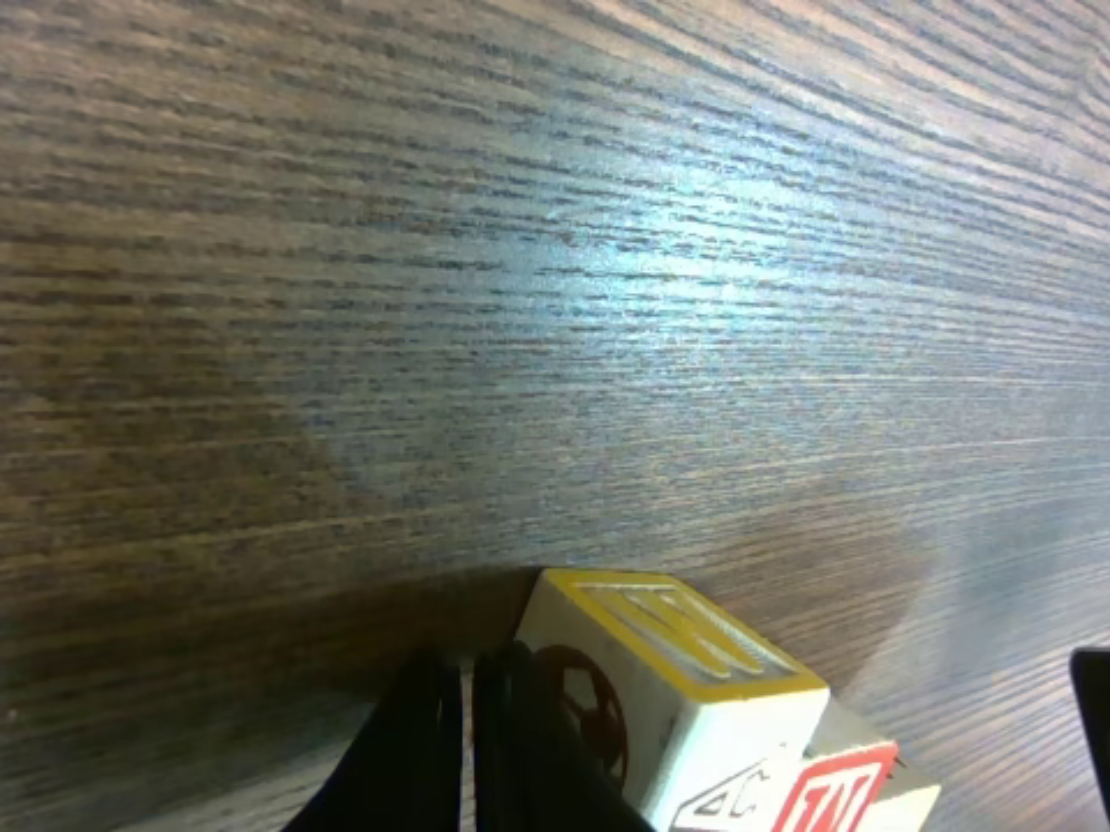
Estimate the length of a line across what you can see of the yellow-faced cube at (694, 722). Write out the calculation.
Physical size ≈ 4.0 cm
Opposite edges: (529, 609), (784, 784)
Apparent size = √((784 - 529)² + (784 - 609)²) = 309 px
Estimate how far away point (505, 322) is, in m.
0.086
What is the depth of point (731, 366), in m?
0.110
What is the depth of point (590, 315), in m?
0.093
